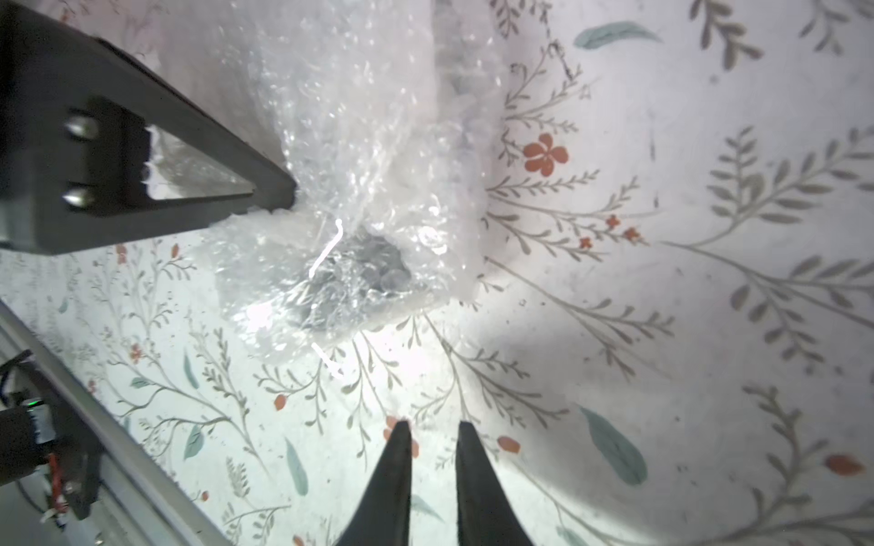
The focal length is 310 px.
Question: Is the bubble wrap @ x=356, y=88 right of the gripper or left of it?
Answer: The bubble wrap @ x=356, y=88 lies to the gripper's left.

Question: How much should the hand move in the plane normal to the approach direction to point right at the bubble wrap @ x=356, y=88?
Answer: To line the gripper up with the bubble wrap @ x=356, y=88 in its own frame, it should move 0.03 metres to the left and 0.09 metres up.

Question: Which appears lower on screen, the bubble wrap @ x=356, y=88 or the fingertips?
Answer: The fingertips are lower in the frame.

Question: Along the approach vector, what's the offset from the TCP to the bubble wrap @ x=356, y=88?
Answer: The axial distance from the jaws to the bubble wrap @ x=356, y=88 is 0.05 metres.

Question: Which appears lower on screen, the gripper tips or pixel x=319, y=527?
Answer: In the picture, pixel x=319, y=527 appears lower than the gripper tips.

